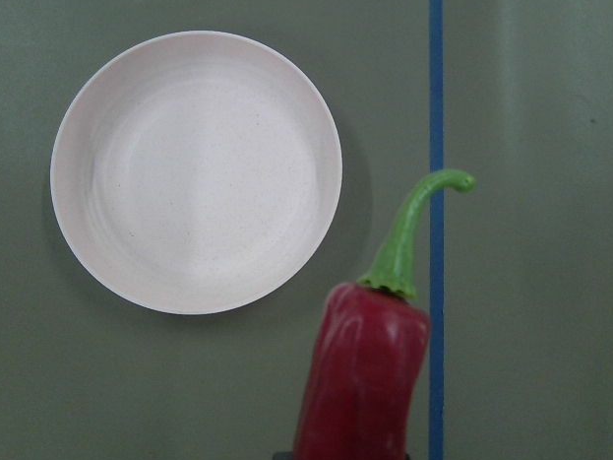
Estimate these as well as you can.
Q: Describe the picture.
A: A red pepper with a curved green stem is seen close up beside a round, pale pinkish-white dish, on a grey-green surface with a blue stripe.
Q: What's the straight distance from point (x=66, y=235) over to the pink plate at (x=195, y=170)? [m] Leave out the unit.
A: 0.097
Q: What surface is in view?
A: It is a flat, grey-green surface with a blue stripe running along it.
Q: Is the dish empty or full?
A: The dish is empty.
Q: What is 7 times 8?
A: 7 times 8 is 56.
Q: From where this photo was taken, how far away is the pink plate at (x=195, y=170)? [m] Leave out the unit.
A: 0.339
